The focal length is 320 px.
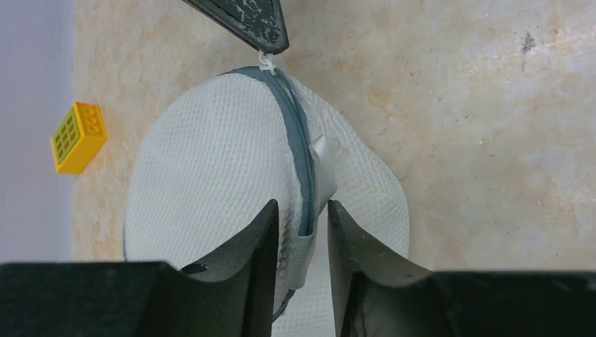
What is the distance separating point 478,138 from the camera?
209mm

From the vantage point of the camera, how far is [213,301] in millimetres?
46

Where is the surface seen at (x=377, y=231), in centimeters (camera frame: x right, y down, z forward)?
(4.7, 3.7, 18.9)

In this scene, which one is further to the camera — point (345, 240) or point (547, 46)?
point (547, 46)

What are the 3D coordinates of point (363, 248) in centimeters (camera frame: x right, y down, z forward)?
(1.8, 2.3, 9.0)

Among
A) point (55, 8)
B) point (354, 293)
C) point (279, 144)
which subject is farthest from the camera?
point (55, 8)

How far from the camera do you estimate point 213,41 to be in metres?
0.359

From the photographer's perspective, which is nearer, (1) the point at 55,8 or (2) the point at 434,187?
(2) the point at 434,187

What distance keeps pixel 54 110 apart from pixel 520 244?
67.3 centimetres

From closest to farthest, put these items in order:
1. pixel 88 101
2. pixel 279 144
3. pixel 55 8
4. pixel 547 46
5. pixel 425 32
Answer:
pixel 279 144
pixel 547 46
pixel 425 32
pixel 88 101
pixel 55 8

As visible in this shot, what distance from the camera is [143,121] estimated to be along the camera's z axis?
42.5 centimetres

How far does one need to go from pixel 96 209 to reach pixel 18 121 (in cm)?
19.7

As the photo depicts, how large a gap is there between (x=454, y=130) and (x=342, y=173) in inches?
3.97

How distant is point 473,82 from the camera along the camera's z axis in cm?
21.3

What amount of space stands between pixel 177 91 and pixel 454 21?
0.307m

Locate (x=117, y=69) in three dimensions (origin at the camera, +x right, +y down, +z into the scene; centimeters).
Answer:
(-26.5, -14.6, 47.1)

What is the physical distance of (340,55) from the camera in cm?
27.0

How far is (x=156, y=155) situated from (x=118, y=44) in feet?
1.174

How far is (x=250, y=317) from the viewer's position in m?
0.071

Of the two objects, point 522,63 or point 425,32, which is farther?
point 425,32

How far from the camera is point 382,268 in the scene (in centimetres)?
7.5

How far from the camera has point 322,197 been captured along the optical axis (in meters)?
0.152

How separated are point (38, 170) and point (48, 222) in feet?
0.280
